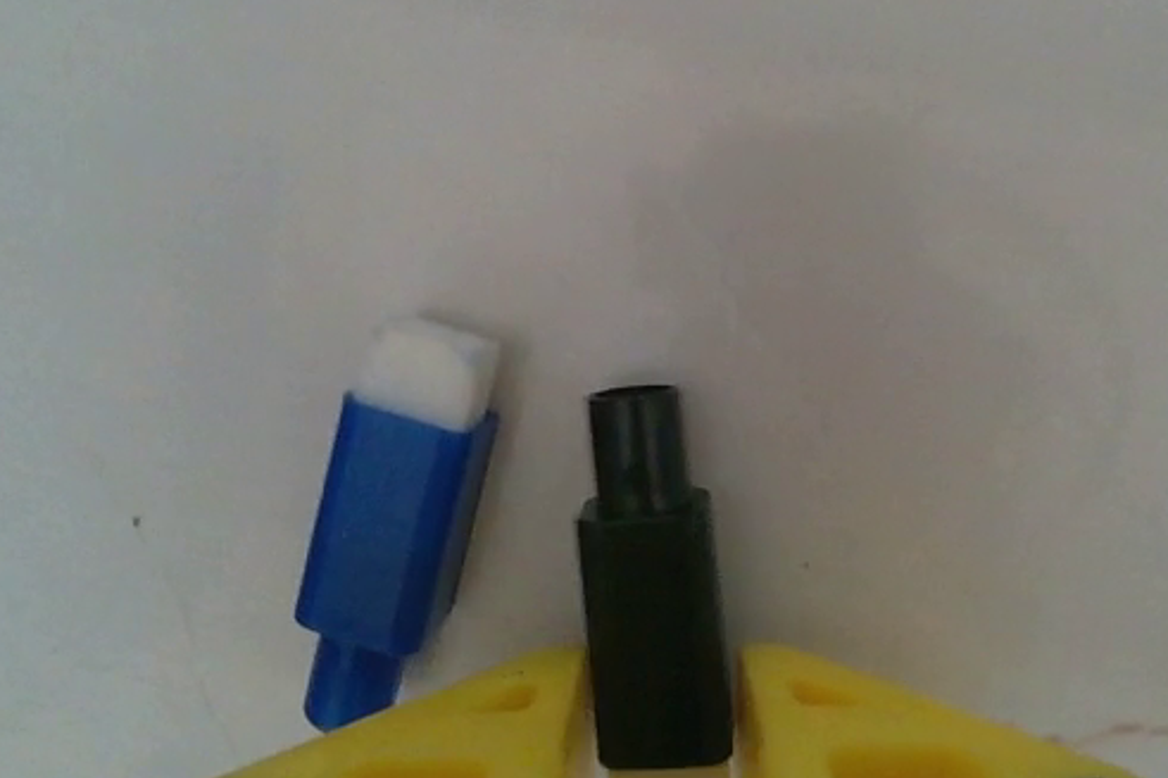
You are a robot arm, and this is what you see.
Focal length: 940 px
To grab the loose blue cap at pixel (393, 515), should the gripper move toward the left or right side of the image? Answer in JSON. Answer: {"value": "left"}
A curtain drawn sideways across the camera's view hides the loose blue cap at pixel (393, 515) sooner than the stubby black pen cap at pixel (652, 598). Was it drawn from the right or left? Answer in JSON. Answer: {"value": "left"}
